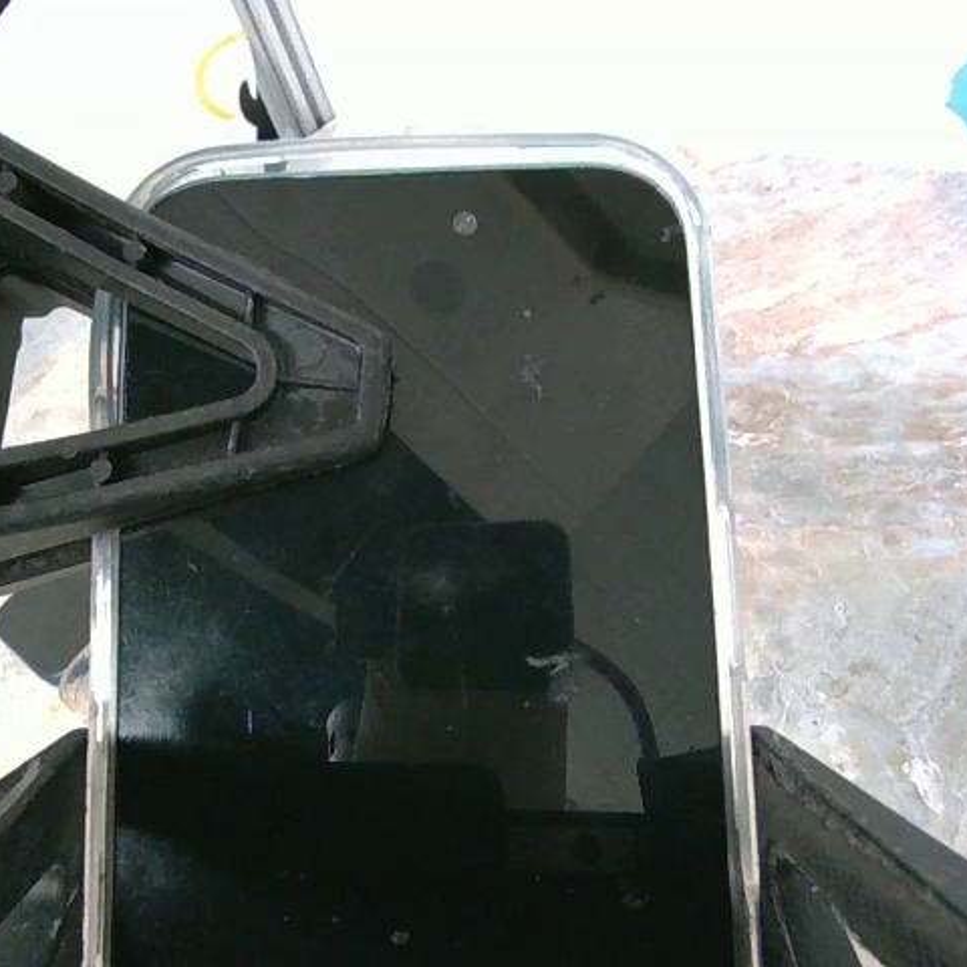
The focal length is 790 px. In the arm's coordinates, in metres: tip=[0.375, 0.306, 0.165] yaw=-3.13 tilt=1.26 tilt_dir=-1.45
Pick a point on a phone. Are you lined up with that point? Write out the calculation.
Phone: at (418, 689)
Where the gripper would land if lowered vertically: (421, 772)
Offset right in the image ≈ 0.003 m
Offset up in the image ≈ 0.006 m
Image right, in the arm's axes = (cos(yaw), sin(yaw)) = (cos(-3.13), sin(-3.13)) = (-1.000, -0.012)
Image up, in the arm's axes = (-sin(yaw), cos(yaw)) = (0.012, -1.000)
Move = offset right × image right + offset up × image up = 0.003 × (-1.000, -0.012) + 0.006 × (0.012, -1.000) = (-0.003, -0.006) m
New position = tip + move = (0.375, 0.306) + (-0.003, -0.006) = (0.372, 0.300) m
Length of the move = √((-0.003)² + (-0.006)²) = 0.007 m
Lined up (within 0.02 m)? 0.007 < 0.02, so yes
